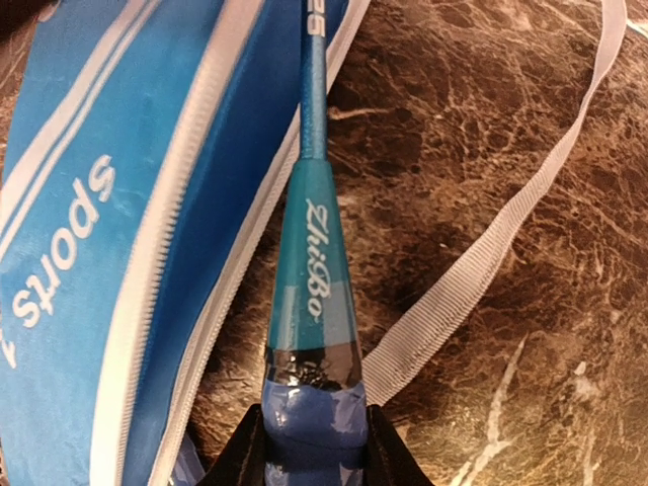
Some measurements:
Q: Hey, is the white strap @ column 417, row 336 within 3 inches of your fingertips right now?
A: yes
